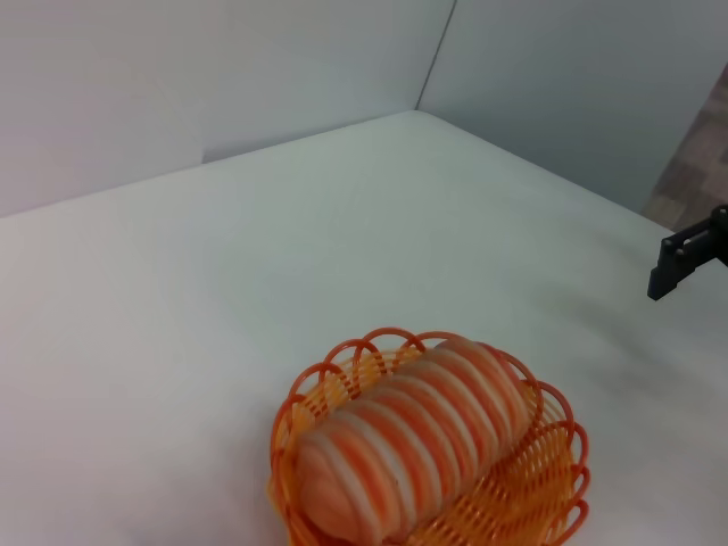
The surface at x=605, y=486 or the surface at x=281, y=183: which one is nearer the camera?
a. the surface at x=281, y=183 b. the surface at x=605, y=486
b
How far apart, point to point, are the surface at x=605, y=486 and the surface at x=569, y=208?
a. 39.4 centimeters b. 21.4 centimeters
a
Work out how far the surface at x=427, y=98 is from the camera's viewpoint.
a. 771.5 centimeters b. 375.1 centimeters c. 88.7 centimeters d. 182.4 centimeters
c
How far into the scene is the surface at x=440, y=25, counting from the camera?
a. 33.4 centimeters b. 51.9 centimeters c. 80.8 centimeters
c
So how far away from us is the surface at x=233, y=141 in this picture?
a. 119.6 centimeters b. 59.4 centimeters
b
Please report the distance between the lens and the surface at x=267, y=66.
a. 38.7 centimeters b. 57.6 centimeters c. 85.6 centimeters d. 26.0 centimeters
b
